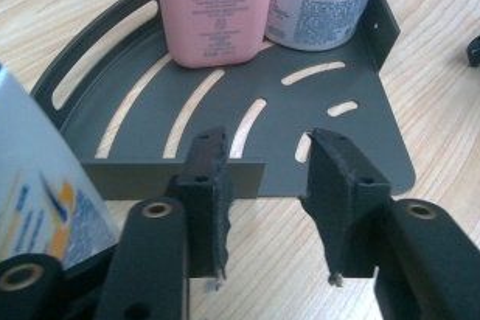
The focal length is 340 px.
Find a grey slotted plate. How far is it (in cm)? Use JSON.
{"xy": [129, 174], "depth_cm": 16.5}
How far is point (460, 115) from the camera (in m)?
0.240
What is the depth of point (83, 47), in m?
0.210
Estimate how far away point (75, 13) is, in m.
0.279
